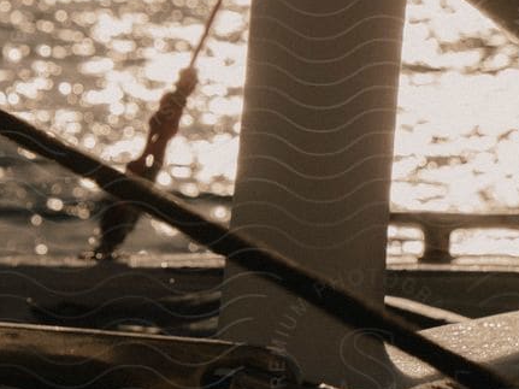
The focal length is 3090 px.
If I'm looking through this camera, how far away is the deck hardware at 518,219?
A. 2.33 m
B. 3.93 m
B
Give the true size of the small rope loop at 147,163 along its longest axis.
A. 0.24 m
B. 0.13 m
A
